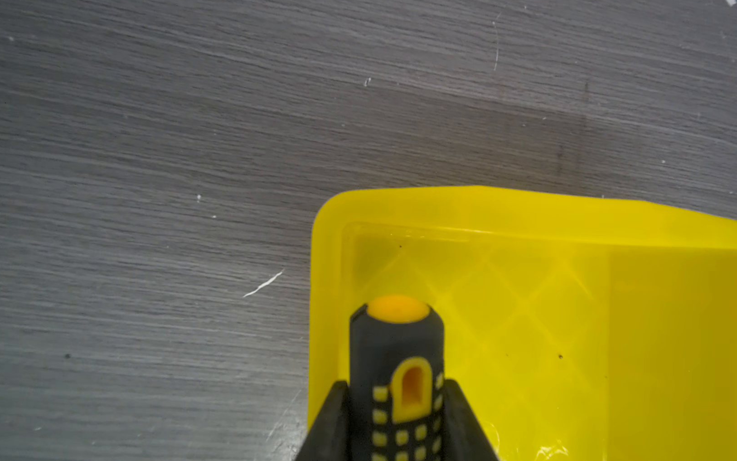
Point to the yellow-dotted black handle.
<394, 343>

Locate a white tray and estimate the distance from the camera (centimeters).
Not in frame.

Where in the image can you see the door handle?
Door handle not found.

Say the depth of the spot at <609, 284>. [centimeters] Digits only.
17.4

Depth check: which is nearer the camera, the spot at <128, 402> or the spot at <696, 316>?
spot at <696, 316>

